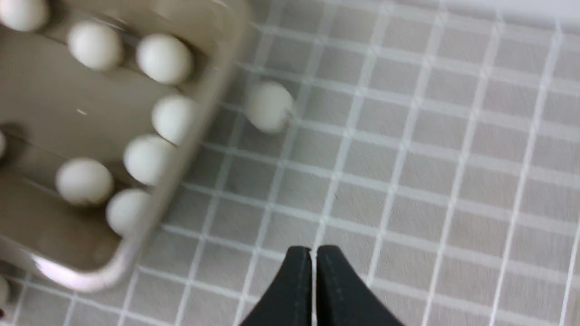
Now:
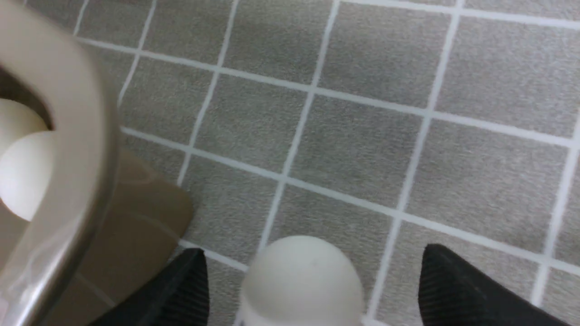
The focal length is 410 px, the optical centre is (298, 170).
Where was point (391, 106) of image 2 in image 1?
[298, 37]
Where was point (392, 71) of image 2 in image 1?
[298, 22]
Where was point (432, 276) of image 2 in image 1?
on the gripper
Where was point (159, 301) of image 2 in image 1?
on the gripper
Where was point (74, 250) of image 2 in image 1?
moved
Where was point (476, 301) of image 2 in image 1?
on the gripper
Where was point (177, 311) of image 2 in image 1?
on the gripper
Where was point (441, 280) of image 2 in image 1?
on the gripper
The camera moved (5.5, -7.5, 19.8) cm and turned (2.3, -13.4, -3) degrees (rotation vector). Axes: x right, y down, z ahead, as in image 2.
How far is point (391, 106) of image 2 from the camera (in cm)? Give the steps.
In image 1: (298, 37)
Lens distortion: small
With the camera's turn undone = (298, 37) rotated by (-2.3, 13.4, 3) degrees = (402, 54)
Disparity in y = 54 - 106 = -52 px
Pixels from centre = 54 - 170 = -116 px
Depth = (focal length * move down - pixels from centre * move ahead) / disparity = (410 * (-7.5) - (-116) * 19.8) / (-52) = (-3075 - (-2296.8)) / (-52) = -778.2 / (-52) = 15.0 cm
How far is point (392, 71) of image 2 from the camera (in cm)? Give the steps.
In image 1: (298, 22)
Lens distortion: small
With the camera's turn undone = (298, 22) rotated by (-2.3, 13.4, 3) degrees = (403, 39)
Disparity in y = 39 - 71 = -32 px
Pixels from centre = 39 - 170 = -131 px
Depth = (focal length * move down - pixels from centre * move ahead) / disparity = (410 * (-7.5) - (-131) * 19.8) / (-32) = (-3075 - (-2593.8)) / (-32) = -481.2 / (-32) = 15.0 cm
